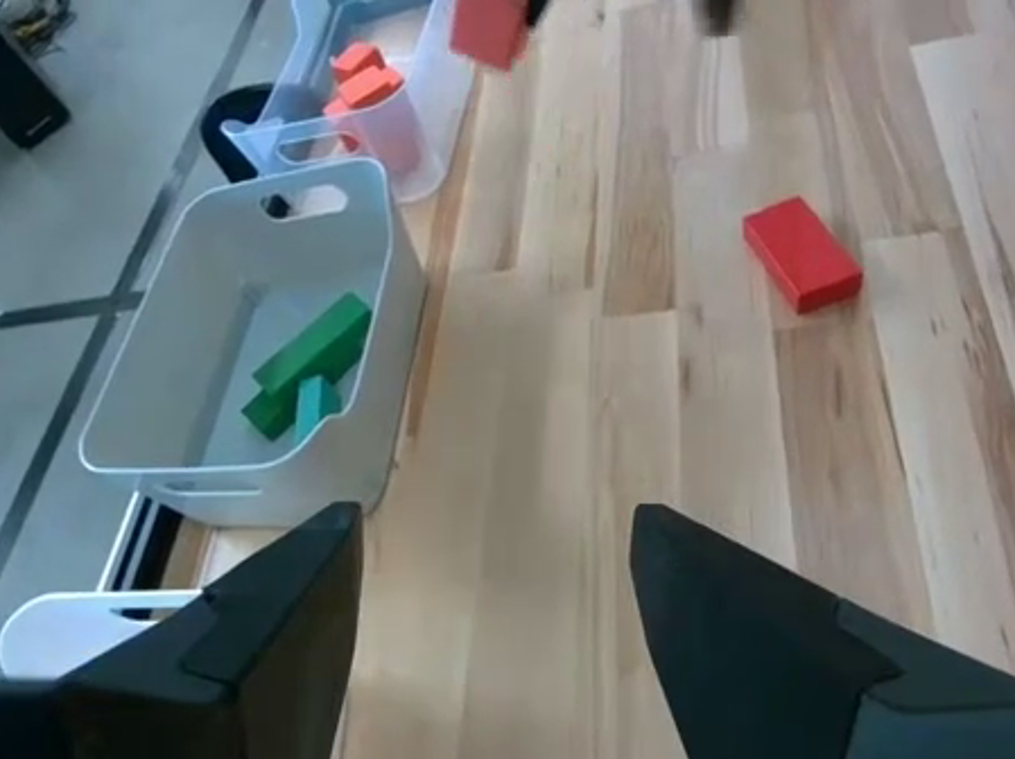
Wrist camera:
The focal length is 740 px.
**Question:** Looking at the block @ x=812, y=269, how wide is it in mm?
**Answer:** 35 mm

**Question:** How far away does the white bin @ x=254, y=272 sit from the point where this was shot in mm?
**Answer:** 485 mm

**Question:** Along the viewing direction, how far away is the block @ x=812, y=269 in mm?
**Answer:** 347 mm

